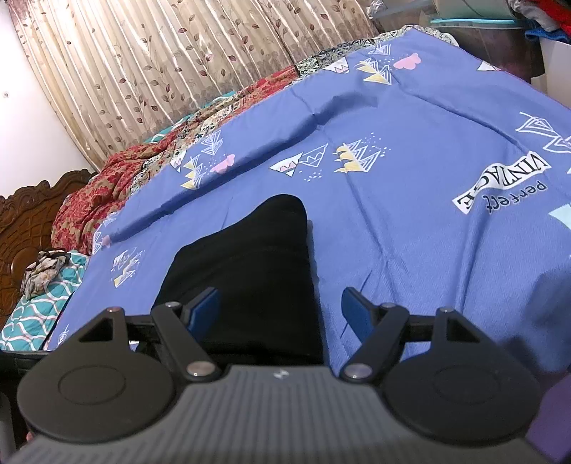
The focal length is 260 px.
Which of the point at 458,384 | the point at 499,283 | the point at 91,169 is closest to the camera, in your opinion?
the point at 458,384

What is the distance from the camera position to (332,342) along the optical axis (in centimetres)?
21.7

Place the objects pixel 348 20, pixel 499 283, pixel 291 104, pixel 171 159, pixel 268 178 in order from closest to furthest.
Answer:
pixel 499 283 < pixel 268 178 < pixel 291 104 < pixel 171 159 < pixel 348 20

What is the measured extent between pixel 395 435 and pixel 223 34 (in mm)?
1565

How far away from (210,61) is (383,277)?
4.758 feet

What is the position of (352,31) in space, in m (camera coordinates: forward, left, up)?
(1.129, -0.394, 1.080)

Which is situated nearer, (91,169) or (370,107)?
(370,107)

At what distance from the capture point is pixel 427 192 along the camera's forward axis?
0.286m

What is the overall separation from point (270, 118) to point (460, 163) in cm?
53.2

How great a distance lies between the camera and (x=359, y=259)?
0.271 m

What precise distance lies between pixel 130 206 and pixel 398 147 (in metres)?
0.892

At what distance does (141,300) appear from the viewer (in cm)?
45.8

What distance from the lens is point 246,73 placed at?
50.64 inches

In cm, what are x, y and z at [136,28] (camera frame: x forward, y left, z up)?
(102.7, 82.3, 114.7)

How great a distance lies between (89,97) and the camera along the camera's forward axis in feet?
4.061

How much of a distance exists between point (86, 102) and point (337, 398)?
1.958 metres

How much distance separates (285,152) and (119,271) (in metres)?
0.551

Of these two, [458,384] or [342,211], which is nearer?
[458,384]

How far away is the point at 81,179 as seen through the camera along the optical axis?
1.362 m

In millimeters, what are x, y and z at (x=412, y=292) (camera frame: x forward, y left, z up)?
(209, -116, -56)

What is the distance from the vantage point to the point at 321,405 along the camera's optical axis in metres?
0.045

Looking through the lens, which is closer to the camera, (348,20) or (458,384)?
(458,384)

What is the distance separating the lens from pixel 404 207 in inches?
11.41
